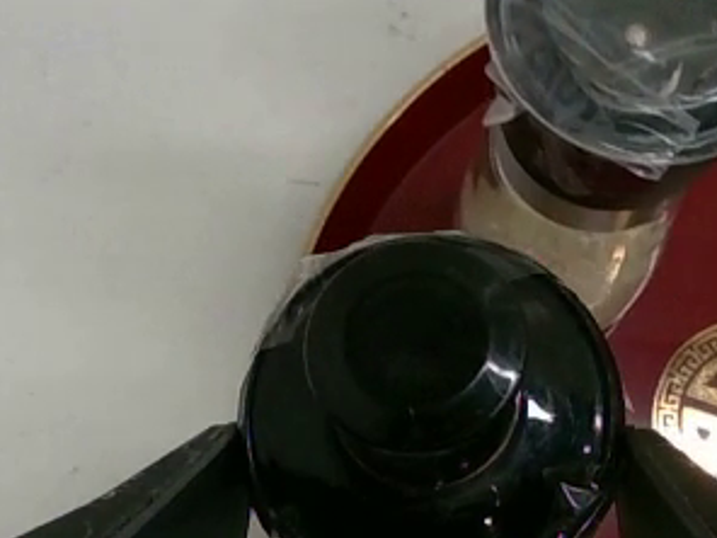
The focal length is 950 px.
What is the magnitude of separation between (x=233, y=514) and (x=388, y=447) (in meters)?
0.046

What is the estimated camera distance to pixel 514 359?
0.347ft

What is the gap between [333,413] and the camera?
0.350 feet

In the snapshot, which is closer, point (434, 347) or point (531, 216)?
point (434, 347)

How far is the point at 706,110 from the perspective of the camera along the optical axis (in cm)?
17.4

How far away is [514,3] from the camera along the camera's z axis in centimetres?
18.4

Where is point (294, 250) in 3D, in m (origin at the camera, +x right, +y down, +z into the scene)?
(-0.020, -0.005, 0.313)

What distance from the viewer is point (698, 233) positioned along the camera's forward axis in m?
0.305

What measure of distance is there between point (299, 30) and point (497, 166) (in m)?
0.132

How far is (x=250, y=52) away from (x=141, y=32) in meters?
0.038

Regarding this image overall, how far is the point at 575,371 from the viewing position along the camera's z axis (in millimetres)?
133

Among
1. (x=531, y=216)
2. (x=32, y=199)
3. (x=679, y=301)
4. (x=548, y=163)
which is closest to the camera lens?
(x=548, y=163)

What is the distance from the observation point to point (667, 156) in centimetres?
17.2

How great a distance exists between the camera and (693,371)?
28.9 centimetres

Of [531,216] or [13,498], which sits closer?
[531,216]

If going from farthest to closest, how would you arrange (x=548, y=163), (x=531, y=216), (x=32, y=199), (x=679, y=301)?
(x=32, y=199)
(x=679, y=301)
(x=531, y=216)
(x=548, y=163)

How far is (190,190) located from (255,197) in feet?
0.071

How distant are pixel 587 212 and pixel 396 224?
10.7 cm

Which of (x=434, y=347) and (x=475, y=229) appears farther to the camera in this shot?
(x=475, y=229)

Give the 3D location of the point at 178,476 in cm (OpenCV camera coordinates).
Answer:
(-2.3, 2.6, 12.1)

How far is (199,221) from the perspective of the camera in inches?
12.48

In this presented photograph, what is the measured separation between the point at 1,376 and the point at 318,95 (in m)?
0.137

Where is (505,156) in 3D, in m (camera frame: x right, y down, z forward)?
(0.034, -0.026, 0.219)
